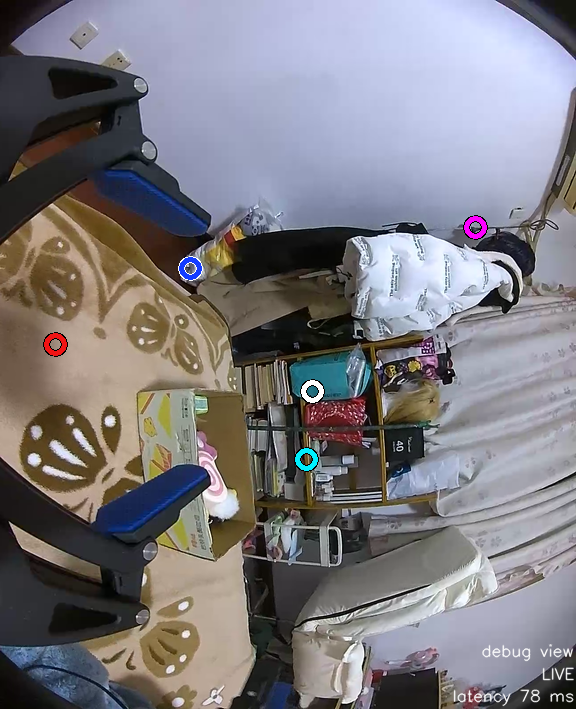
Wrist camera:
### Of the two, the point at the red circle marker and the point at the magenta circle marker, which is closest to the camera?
The point at the red circle marker.

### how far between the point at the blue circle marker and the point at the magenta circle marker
149.0 cm.

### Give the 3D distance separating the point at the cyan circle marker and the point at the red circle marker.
104.3 cm.

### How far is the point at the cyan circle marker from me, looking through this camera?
110.0 cm.

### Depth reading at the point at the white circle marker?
112.0 cm.

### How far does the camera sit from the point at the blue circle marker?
115.2 cm.

